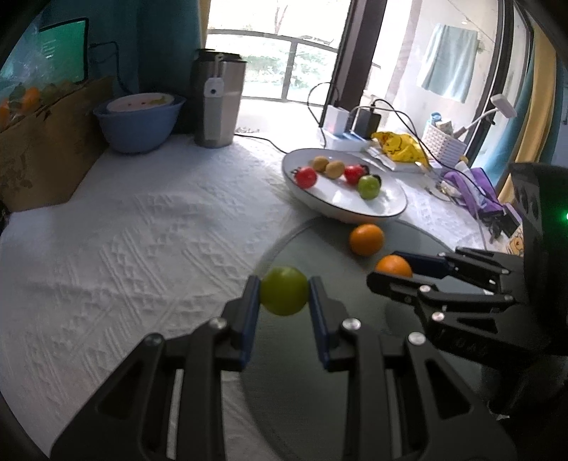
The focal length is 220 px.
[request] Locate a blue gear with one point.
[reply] Blue gear not visible.
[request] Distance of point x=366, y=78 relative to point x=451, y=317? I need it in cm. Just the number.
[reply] 56.5
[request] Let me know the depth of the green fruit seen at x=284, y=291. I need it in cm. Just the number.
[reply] 11.0
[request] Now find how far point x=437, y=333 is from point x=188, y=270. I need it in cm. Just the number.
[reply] 18.1
